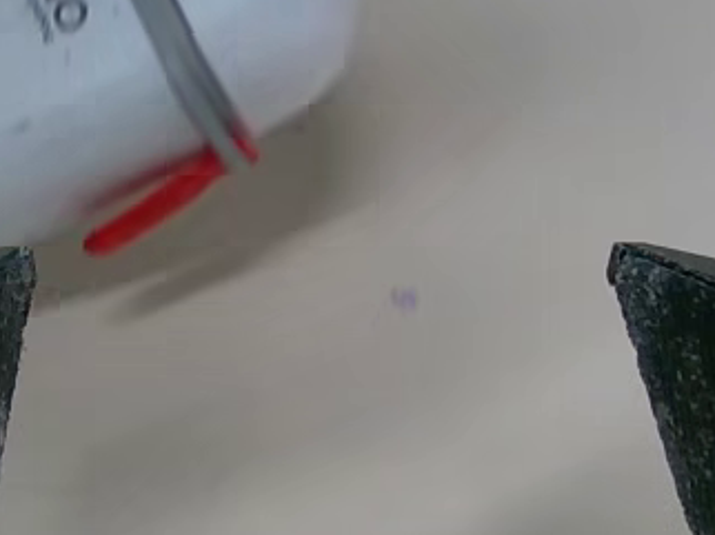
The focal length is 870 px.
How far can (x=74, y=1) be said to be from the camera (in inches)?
5.37

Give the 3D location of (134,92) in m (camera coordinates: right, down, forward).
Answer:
(-0.038, -0.030, 0.141)

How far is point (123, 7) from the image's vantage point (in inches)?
5.38

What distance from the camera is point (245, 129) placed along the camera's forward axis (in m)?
0.154

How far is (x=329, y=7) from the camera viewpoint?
0.150m

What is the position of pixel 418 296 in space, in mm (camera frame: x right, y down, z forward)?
(12, 6, 187)

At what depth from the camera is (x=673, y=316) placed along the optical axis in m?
0.095

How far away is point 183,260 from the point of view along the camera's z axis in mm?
186

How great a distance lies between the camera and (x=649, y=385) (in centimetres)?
10.2

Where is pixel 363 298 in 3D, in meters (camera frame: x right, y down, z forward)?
(0.001, 0.006, 0.187)

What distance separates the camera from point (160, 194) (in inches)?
6.22

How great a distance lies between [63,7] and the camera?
13.7cm
